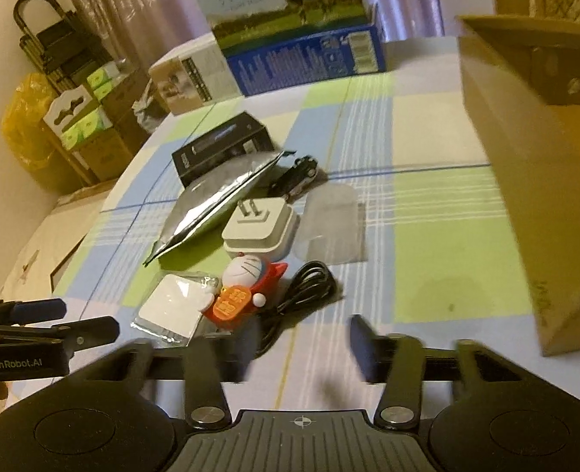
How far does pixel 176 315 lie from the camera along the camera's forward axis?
250mm

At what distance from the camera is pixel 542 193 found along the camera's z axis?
6.10 inches

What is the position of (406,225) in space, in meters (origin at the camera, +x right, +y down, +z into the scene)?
(0.104, -0.010, 0.279)

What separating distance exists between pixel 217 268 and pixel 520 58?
442 mm

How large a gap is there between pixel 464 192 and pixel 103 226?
20.35 inches

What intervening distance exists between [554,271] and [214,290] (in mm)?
250

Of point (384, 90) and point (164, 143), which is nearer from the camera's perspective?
point (384, 90)

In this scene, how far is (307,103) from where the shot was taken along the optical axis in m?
0.496

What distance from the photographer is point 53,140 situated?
1174 mm

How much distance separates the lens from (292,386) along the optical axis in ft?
0.705

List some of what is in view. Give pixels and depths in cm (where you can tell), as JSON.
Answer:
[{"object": "open cardboard box", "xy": [540, 161], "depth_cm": 15.0}, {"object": "cable", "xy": [302, 295]}, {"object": "figurine", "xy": [246, 286], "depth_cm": 24.1}]

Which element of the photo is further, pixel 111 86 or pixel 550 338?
pixel 111 86

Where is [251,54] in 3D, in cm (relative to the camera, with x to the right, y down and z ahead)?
(-7.2, -33.2, 52.4)

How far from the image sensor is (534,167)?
16.2 centimetres

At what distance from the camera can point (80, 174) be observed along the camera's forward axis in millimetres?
1301

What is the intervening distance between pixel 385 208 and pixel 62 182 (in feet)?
5.659

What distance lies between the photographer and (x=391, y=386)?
66 millimetres

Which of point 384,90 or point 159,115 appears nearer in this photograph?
point 384,90
